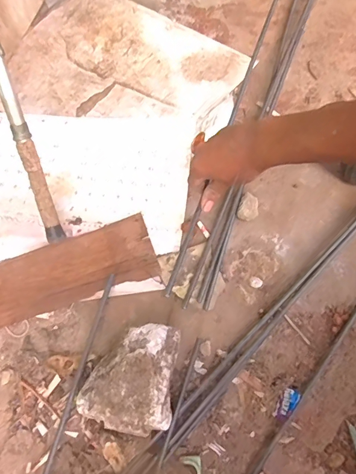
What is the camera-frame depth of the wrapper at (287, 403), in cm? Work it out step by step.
Edges: (295, 388), (278, 419)
True size across the line of sight: about 4.5 cm
Apparent size = sqrt((295 - 278)^2 + (419 - 388)^2) = 35 px
Focal length: about 390 px
Depth = focal length * true size / apparent size = 390 * 4.5 / 35 = 50.1 cm
